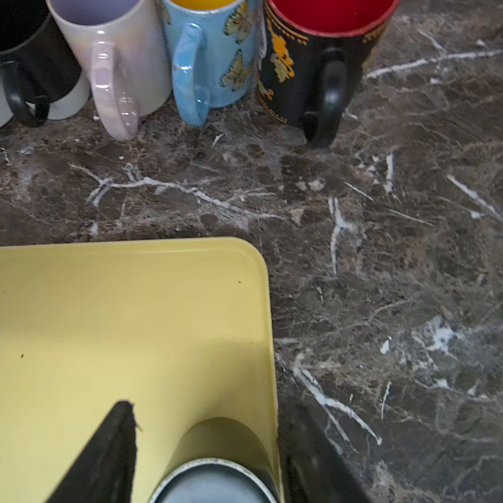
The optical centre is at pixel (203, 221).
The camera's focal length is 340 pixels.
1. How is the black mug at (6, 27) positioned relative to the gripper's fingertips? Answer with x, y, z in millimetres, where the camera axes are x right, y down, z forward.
(-194, -230, 231)
